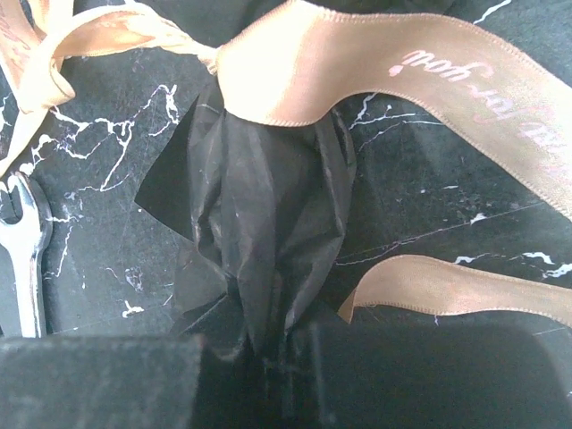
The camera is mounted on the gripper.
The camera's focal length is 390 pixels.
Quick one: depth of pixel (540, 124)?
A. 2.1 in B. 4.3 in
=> B
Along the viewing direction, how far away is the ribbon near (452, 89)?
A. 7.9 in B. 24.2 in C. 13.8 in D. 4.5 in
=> D
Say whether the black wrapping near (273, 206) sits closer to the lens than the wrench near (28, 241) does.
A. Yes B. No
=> A
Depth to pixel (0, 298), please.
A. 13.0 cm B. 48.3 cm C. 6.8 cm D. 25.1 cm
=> D
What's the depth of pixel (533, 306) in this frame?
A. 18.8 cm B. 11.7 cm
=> B
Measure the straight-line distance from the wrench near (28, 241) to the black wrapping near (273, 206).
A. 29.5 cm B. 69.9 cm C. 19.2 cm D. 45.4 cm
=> C
